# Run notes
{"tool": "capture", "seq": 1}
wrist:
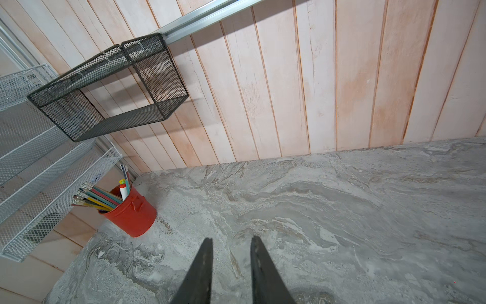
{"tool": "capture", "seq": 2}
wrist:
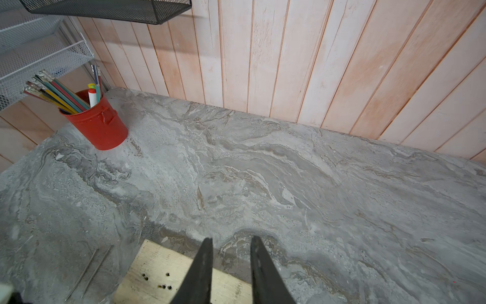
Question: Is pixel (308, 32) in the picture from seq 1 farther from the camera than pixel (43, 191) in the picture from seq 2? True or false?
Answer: false

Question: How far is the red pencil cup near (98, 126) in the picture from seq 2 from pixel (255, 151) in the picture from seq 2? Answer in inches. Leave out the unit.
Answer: 15.3

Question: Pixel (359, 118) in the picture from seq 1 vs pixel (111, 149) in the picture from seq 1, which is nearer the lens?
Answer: pixel (359, 118) in the picture from seq 1

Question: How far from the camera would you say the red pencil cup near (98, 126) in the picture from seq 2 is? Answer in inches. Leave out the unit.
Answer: 16.3

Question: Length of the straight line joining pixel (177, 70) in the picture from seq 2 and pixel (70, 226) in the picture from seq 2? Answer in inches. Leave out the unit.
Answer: 17.3

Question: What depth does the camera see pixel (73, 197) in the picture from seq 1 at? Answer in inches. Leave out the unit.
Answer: 15.7

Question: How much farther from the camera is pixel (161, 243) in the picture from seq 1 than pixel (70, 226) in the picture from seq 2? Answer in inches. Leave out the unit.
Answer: 4.0

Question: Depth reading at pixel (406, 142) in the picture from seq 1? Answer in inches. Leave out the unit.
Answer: 16.3

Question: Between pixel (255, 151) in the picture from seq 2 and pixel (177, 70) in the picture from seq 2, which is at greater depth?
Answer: pixel (177, 70) in the picture from seq 2

